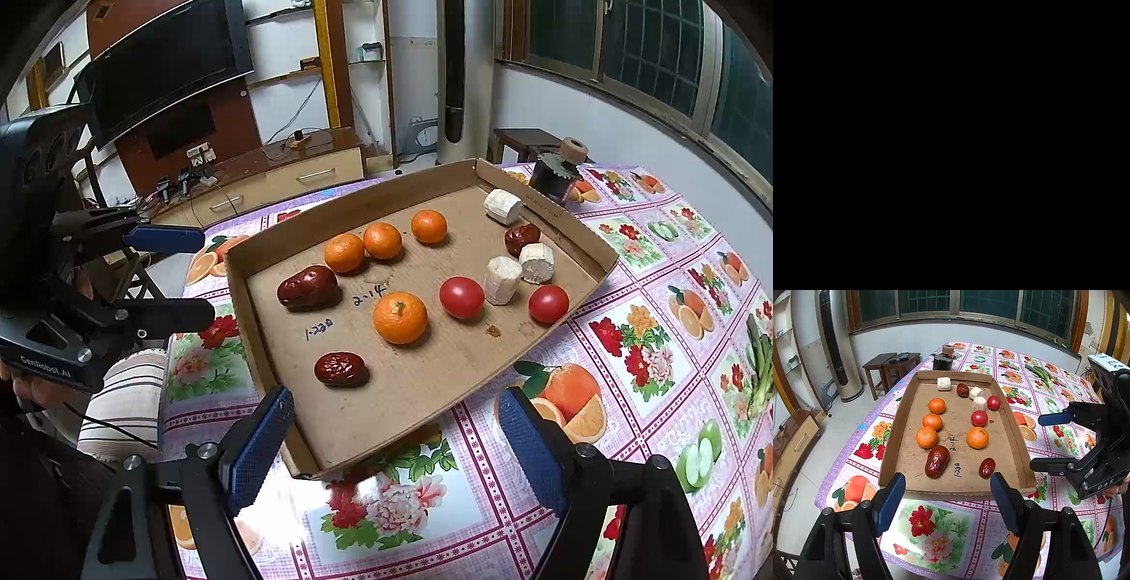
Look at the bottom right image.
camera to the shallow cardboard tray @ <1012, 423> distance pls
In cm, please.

25.7 centimeters

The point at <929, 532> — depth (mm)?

151 millimeters

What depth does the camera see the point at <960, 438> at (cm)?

25.3 centimeters

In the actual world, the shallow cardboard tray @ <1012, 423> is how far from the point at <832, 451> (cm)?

151.0 centimeters

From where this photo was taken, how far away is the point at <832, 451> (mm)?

1065 millimeters

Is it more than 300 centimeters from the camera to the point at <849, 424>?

No

